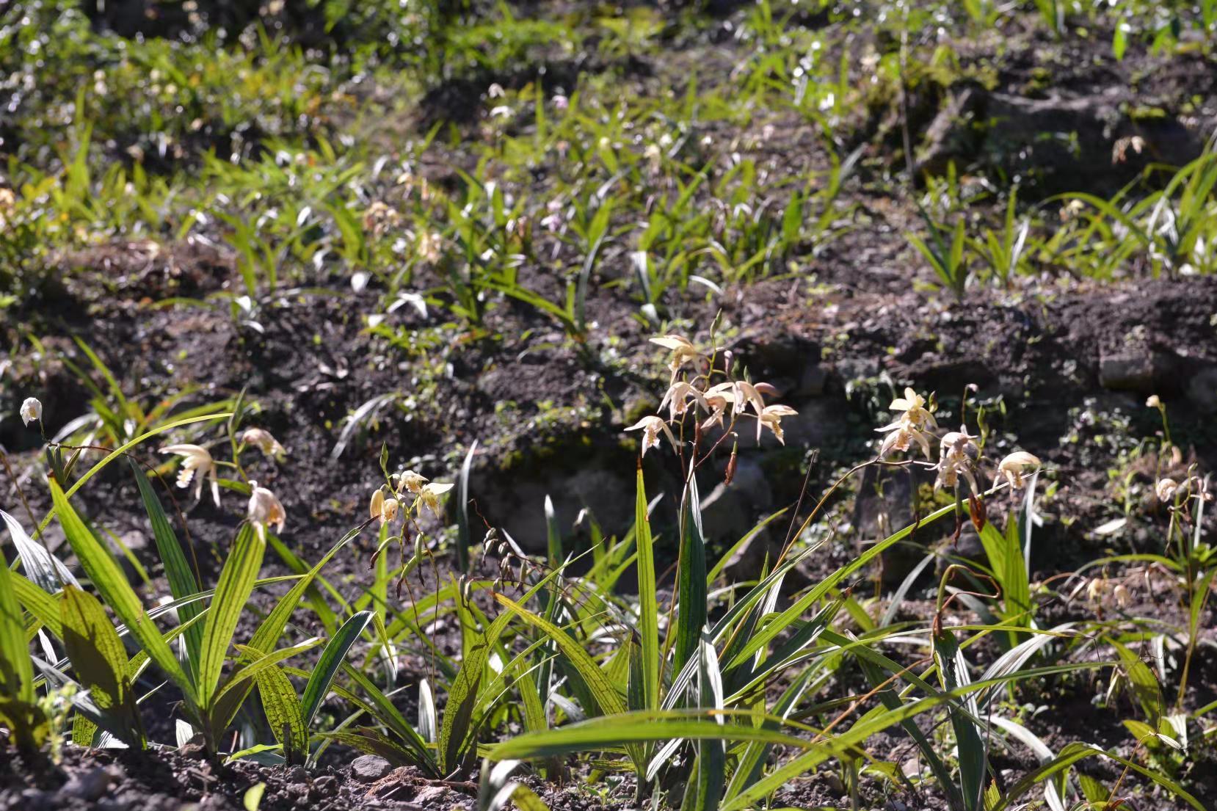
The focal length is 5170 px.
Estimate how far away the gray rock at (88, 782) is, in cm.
329.1
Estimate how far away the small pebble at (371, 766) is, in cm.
352.1
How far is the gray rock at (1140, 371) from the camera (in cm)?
415.3
